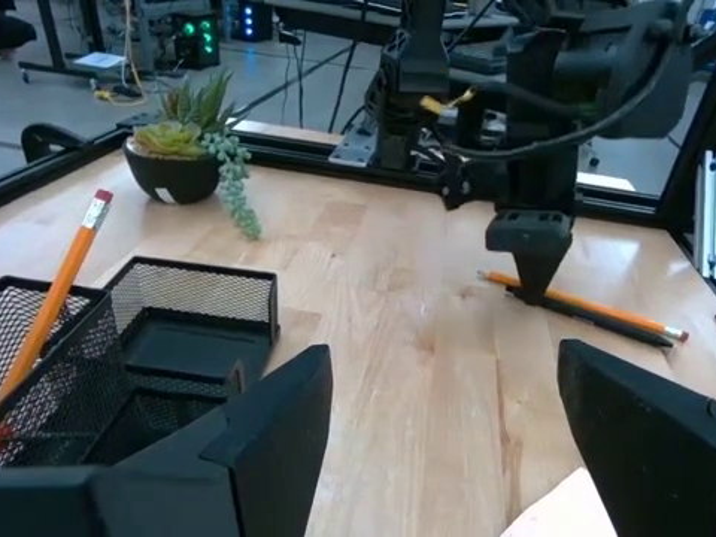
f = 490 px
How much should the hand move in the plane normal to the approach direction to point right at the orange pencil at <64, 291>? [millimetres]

left by 156 and down by 24

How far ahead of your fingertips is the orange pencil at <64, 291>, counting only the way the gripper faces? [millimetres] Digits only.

99

